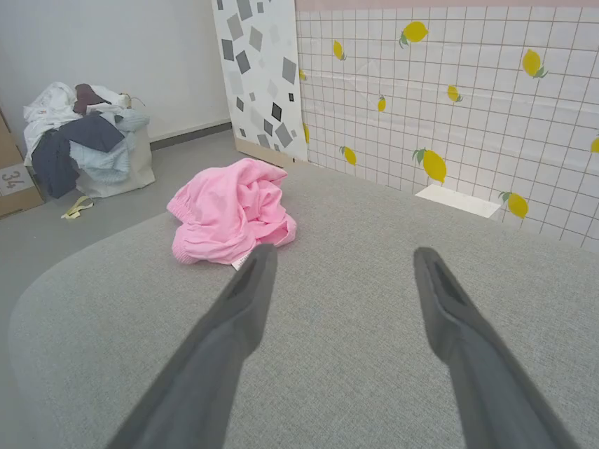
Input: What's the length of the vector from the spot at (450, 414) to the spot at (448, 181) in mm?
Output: 880 mm
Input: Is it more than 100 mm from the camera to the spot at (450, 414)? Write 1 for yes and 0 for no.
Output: 1
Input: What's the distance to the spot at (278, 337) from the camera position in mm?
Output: 310 mm
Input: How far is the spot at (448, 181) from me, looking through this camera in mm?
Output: 997 mm
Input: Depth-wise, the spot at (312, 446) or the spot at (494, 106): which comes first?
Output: The spot at (312, 446)
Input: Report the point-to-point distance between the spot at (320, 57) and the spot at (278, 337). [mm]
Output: 1090 mm
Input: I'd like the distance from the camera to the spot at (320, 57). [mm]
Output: 1165 mm
